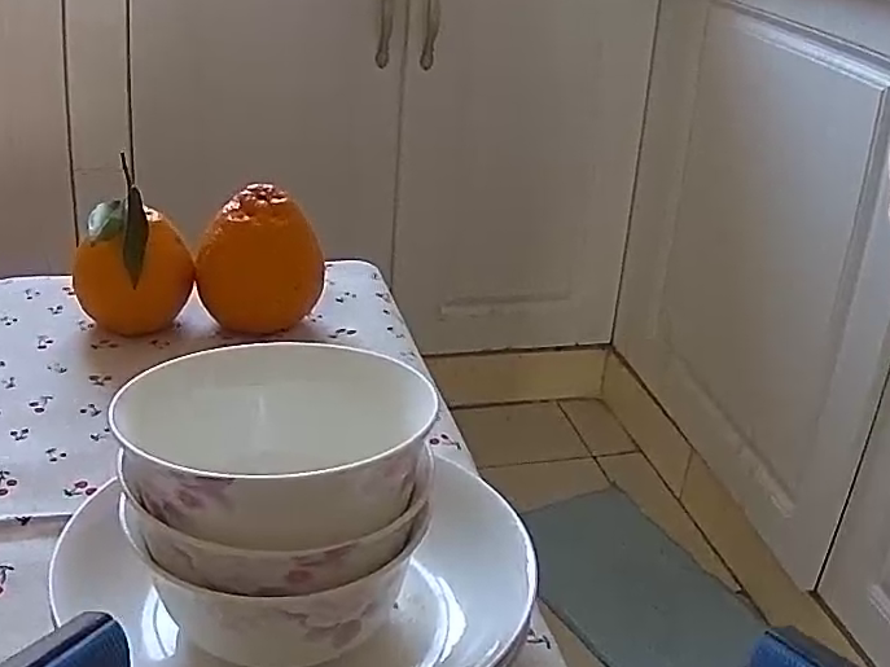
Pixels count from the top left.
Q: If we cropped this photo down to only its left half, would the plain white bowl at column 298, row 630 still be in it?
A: yes
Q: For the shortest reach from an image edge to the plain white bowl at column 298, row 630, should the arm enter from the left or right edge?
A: left
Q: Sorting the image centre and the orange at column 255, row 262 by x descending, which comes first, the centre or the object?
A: the centre
